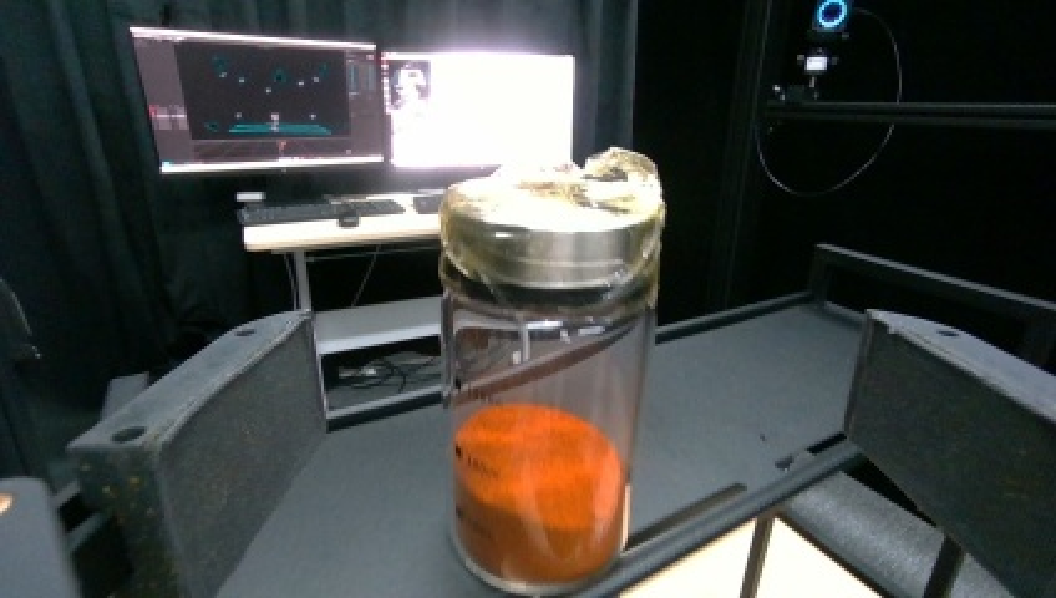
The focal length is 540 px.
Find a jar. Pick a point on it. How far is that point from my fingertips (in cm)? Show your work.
Where the fingertips would meet: at (576, 331), depth ≈ 11.2 cm
Jar: at (549, 230), depth ≈ 11.0 cm
Forward = object depth - fingertip depth = 11.0 - 11.2 = -0.2 cm
Right of the fingertips ≈ -0.6 cm
Down from the fingertips ≈ -2.1 cm
Distance = sqrt(forward^2 + right^2 + down^2) = sqrt((-0.2)^2 + (-0.6)^2 + (-2.1)^2) = 2.2 cm
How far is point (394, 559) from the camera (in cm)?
16.2
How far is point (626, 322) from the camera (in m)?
0.124
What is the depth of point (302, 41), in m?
1.547
